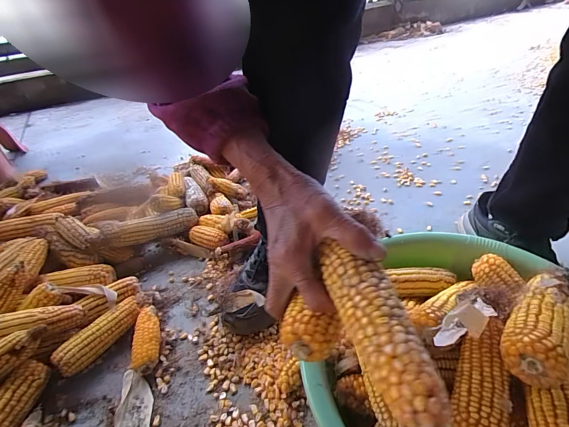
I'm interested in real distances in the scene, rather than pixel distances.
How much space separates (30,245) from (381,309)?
67.4 cm

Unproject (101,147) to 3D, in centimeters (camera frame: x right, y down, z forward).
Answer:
(-66.7, -24.1, 120.9)

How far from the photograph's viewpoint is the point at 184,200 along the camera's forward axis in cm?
78.6

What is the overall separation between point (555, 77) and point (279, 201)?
332mm

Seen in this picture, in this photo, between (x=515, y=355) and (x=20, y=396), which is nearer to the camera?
(x=515, y=355)

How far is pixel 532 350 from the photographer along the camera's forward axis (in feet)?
0.929

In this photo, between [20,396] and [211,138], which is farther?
[20,396]

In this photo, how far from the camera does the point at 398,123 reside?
1.140m

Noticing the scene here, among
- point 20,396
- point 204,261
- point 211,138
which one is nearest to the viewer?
point 211,138

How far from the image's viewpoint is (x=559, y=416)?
27.4 cm

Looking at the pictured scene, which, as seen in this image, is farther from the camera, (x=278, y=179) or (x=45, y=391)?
(x=45, y=391)

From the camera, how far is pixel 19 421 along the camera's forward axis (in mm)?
422

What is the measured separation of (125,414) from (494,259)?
51.9 centimetres

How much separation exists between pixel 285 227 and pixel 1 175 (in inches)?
42.99

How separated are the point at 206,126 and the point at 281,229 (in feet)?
0.402

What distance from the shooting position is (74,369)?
47.7 centimetres

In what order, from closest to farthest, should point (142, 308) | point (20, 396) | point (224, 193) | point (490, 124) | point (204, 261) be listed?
point (20, 396) < point (142, 308) < point (204, 261) < point (224, 193) < point (490, 124)

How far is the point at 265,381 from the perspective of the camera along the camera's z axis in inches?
17.83

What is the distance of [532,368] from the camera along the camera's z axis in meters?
0.289

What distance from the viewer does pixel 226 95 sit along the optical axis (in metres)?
0.313

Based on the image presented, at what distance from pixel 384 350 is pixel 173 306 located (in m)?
0.470

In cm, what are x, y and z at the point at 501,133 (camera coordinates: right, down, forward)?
(67.4, -24.7, 103.1)

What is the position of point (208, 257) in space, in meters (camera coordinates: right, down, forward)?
(-0.153, 0.089, 0.672)
